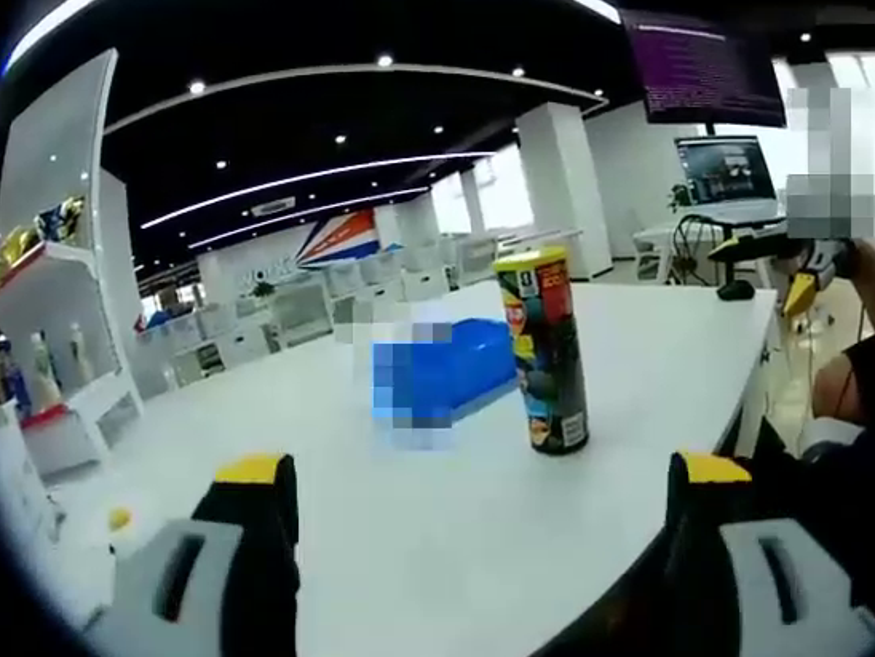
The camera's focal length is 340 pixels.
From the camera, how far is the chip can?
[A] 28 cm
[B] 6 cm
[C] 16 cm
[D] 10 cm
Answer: A
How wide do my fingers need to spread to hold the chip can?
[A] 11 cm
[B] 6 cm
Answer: B
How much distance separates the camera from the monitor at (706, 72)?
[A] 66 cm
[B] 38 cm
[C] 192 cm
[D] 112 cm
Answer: A
